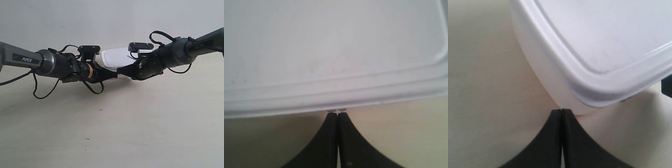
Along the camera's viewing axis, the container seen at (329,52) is 6.3 in out.
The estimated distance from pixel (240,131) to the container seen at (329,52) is 4.0 in.
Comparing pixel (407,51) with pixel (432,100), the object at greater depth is pixel (407,51).
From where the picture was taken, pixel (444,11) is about 6.0 in away.
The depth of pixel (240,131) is 5.8 in.
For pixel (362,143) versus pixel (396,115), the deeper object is pixel (396,115).
